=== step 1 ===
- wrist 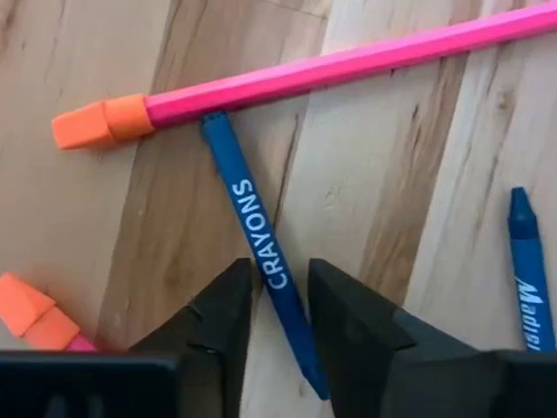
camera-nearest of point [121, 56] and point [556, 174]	point [121, 56]
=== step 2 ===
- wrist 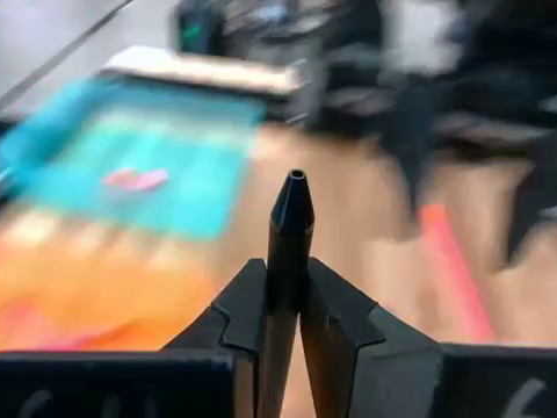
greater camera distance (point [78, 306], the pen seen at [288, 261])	point [78, 306]
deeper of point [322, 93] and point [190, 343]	point [322, 93]
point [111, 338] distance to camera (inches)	12.0
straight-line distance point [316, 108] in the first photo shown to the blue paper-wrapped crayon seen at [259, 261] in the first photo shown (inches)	1.8
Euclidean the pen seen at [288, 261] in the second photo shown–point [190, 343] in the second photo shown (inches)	1.4
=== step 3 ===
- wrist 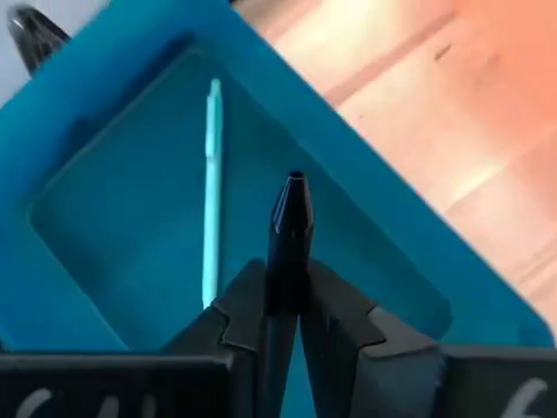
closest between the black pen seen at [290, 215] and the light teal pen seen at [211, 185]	black pen
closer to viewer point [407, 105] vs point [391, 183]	point [391, 183]
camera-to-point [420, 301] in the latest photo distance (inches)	8.7
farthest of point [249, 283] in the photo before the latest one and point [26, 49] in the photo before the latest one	point [26, 49] in the photo before the latest one
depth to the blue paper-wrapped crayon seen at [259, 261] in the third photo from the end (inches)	4.0
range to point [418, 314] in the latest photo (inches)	8.7
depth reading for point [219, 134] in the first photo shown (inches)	3.9
